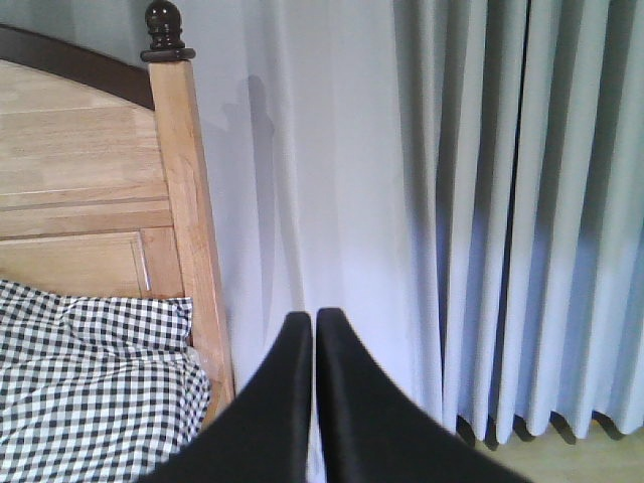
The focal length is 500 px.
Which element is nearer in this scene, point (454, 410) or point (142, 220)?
point (142, 220)

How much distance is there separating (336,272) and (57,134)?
59.4cm

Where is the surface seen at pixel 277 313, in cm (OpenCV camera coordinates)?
(-7.6, 20.2, 109.0)

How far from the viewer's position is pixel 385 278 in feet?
3.509

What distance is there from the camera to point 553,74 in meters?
1.111

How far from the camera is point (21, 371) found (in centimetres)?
82.1

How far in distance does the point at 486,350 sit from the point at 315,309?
50.0 cm

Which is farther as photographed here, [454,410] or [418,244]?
[454,410]

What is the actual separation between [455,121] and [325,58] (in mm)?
320

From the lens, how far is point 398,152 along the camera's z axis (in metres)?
1.016

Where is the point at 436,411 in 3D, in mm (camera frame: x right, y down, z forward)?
(318, 489, 1296)

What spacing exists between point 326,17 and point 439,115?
323mm

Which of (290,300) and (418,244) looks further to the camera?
(418,244)

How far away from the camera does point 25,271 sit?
968 mm

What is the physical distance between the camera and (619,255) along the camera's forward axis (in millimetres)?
1180

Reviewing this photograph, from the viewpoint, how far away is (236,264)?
3.572 feet

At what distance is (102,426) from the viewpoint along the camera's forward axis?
75.0 cm

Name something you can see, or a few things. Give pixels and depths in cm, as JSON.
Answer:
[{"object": "bedpost", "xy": [186, 211], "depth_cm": 92.6}]
